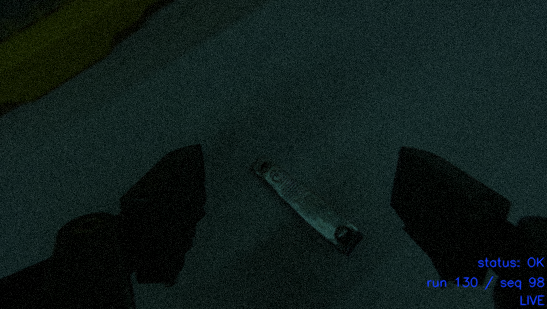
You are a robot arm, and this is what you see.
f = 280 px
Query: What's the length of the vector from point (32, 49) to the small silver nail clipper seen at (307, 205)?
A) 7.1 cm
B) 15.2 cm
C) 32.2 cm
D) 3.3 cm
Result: B) 15.2 cm
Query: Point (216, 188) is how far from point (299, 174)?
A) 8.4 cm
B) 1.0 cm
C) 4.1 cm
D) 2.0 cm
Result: C) 4.1 cm
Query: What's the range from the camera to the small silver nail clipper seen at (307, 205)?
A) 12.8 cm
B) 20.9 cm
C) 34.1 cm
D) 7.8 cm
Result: A) 12.8 cm
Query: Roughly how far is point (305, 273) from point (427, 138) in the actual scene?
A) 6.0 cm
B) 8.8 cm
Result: B) 8.8 cm
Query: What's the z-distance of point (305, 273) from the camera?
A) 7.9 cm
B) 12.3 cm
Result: B) 12.3 cm
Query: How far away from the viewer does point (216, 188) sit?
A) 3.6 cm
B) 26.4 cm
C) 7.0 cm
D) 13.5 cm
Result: D) 13.5 cm
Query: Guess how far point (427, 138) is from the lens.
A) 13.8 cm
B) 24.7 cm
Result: A) 13.8 cm
